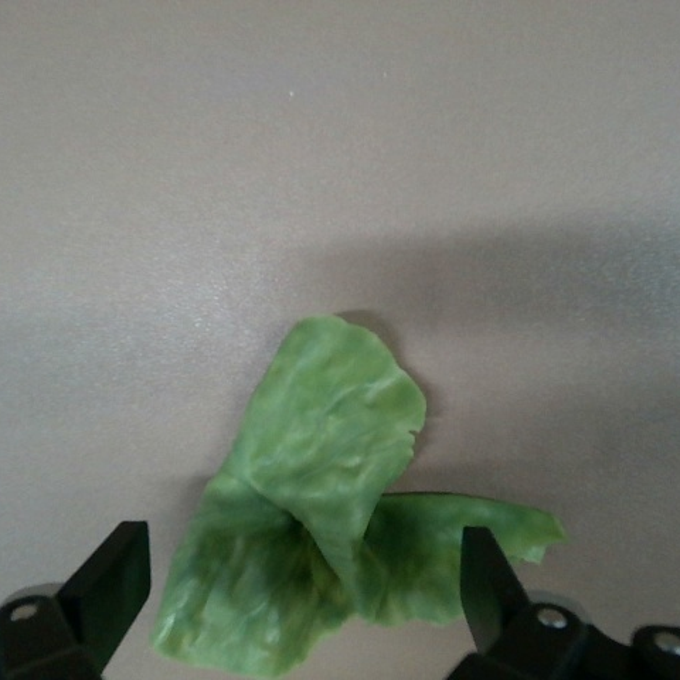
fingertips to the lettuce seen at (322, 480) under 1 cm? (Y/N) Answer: N
